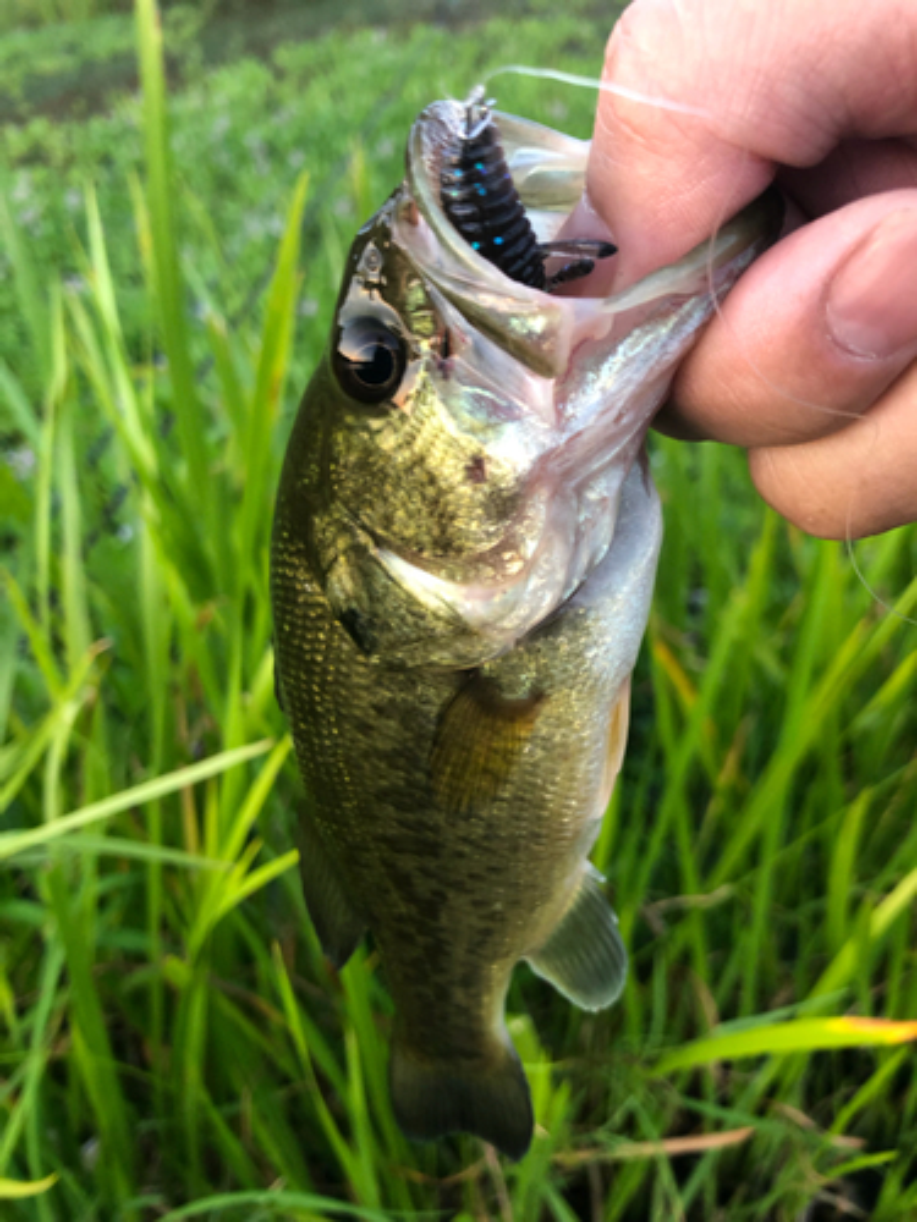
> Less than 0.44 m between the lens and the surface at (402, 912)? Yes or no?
Yes.
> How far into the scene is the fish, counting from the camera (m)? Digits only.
0.183
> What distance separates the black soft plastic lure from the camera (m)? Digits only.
0.163
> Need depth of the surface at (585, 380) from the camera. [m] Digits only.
0.171
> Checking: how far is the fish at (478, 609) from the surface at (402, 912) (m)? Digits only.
0.065
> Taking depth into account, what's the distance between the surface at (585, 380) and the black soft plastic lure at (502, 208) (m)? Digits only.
0.026
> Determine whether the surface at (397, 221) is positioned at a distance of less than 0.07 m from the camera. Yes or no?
No.
